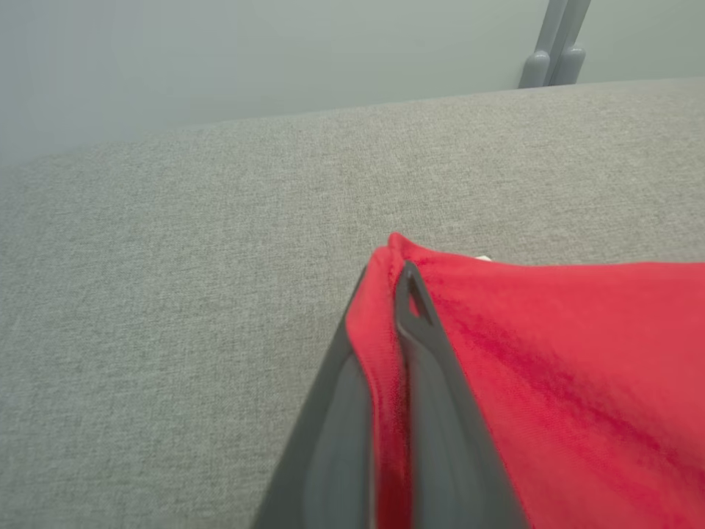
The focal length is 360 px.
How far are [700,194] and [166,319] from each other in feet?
0.91

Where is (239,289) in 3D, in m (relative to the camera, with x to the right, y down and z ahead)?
(-0.051, 0.012, 0.169)

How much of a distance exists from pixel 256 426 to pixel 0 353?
0.13 m

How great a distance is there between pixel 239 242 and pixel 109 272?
0.07m

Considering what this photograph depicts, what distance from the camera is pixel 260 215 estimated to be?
194 millimetres

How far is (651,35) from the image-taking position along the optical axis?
488mm

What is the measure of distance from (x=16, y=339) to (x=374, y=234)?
173 mm

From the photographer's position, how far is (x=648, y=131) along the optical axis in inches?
8.17

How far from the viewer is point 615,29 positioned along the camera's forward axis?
479 mm

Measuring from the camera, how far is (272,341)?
15.3 cm

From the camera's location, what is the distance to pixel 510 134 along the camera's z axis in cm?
21.6

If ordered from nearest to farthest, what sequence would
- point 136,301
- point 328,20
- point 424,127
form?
point 136,301
point 424,127
point 328,20

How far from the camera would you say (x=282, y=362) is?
14.8cm

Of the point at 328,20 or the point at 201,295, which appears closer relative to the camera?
the point at 201,295

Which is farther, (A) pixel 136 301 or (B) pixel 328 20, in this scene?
(B) pixel 328 20

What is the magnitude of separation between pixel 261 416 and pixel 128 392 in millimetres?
57

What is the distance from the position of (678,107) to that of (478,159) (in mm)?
154

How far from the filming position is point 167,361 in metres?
0.15

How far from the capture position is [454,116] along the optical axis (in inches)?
9.14

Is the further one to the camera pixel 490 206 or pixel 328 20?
pixel 328 20

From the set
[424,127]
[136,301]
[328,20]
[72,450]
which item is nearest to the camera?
[72,450]

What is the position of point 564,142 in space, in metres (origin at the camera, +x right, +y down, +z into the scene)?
(0.129, -0.075, 0.207)

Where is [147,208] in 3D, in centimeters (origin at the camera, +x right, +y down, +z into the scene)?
(-11.5, -3.2, 20.8)
